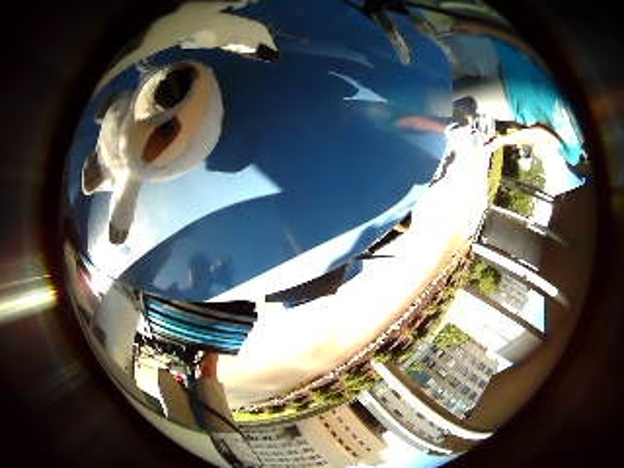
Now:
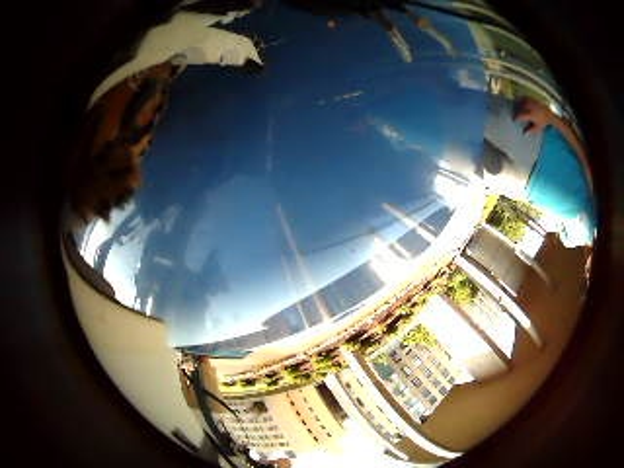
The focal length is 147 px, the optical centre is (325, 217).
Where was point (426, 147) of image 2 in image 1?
[375, 26]
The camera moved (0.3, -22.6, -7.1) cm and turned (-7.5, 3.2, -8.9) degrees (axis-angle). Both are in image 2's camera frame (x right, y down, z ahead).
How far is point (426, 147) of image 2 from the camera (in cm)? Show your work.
In image 1: (375, 26)
Lens distortion: too large to triangulate
Depth by eye ≈ 14.6 cm
